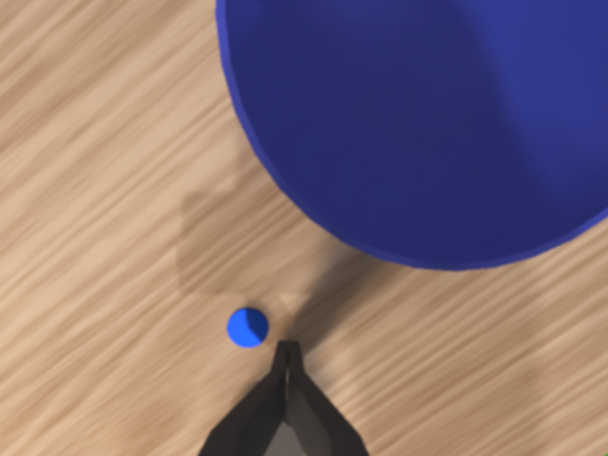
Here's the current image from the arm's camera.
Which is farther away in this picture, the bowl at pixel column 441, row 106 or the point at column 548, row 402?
The point at column 548, row 402

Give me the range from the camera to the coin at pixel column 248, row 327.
Approx. 15.1 centimeters

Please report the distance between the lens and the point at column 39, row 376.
Approx. 14.7 centimeters

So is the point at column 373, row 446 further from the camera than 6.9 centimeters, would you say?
Yes

